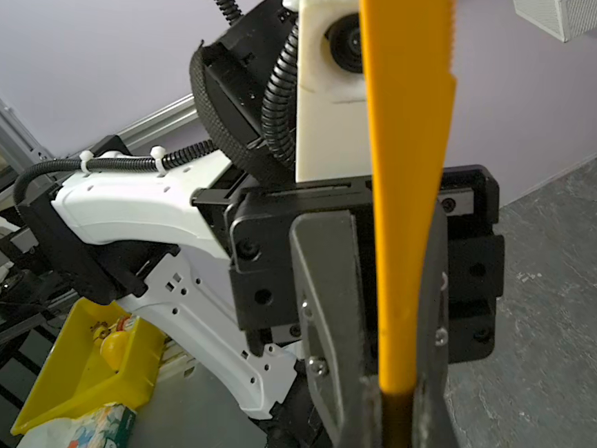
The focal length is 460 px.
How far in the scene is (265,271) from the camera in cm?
17.4

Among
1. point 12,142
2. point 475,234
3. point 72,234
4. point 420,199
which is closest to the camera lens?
point 420,199

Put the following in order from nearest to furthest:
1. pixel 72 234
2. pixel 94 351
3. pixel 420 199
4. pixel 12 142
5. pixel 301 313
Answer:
pixel 420 199 → pixel 301 313 → pixel 72 234 → pixel 12 142 → pixel 94 351

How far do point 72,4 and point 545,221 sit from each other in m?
0.759

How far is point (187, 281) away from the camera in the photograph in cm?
49.7

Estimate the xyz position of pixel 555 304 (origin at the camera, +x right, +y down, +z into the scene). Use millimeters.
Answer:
(353, 105, 604)

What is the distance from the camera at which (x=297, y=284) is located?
0.505 ft

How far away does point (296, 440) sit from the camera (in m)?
0.546

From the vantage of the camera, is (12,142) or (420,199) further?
(12,142)

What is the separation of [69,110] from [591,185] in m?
0.827

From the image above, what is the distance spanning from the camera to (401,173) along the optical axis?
69 millimetres

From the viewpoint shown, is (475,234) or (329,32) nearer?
(329,32)

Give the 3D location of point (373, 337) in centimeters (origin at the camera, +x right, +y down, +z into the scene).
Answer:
(2.1, 2.8, 13.1)

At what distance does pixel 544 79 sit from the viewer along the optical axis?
693mm

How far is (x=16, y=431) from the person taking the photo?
3.025ft

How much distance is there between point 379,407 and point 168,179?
1.060 ft

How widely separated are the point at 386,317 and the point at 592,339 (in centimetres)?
59.4

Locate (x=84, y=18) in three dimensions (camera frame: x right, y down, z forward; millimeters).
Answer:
(-287, -269, 675)

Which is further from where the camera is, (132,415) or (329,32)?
(132,415)

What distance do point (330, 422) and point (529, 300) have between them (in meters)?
0.596

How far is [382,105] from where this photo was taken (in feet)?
0.211

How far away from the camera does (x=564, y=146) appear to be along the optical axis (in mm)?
752

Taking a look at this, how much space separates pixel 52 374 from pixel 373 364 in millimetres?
1017
